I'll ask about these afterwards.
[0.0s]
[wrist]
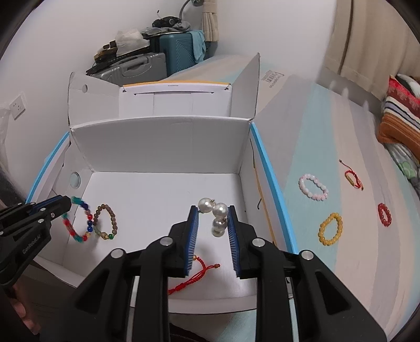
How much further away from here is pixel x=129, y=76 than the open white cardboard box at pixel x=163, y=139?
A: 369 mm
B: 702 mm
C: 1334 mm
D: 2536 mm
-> A
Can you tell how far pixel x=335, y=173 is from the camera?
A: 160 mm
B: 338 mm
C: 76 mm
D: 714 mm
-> B
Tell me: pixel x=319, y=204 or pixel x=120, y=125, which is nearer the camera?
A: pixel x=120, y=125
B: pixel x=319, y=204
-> A
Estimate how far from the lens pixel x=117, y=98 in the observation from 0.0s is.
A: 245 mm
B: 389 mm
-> B
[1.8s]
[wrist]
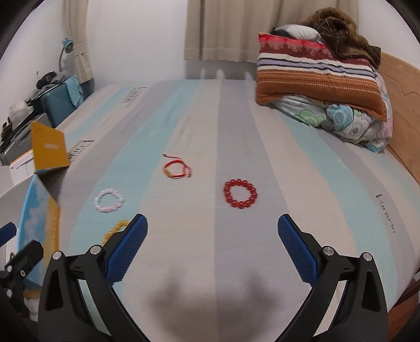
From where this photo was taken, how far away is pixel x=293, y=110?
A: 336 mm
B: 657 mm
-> B
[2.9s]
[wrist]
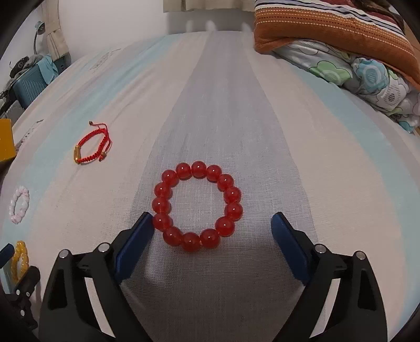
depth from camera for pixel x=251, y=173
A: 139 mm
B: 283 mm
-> A
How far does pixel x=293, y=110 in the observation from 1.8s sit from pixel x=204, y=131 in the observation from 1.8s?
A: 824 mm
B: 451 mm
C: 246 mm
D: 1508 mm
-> B
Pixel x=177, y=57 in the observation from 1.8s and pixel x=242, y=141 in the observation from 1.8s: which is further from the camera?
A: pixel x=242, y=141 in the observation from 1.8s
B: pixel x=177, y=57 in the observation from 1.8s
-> B
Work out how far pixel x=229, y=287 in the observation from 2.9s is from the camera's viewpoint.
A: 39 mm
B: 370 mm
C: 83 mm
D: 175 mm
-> C
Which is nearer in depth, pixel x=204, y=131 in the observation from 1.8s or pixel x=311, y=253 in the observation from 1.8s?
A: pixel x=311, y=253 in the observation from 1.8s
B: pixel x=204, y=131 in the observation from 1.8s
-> A
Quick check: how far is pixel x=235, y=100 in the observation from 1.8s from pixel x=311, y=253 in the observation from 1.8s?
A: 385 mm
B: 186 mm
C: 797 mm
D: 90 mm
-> C
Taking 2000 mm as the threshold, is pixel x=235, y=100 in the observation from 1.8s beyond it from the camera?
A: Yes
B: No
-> B
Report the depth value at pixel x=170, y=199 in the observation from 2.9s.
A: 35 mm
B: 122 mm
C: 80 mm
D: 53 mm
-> B
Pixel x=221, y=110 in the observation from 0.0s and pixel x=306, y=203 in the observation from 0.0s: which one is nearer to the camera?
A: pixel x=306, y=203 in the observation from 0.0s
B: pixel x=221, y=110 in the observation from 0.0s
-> A
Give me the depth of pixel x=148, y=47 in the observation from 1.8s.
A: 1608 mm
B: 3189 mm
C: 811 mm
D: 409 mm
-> C
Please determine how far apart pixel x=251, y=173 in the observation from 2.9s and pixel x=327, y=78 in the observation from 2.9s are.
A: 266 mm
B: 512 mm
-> B
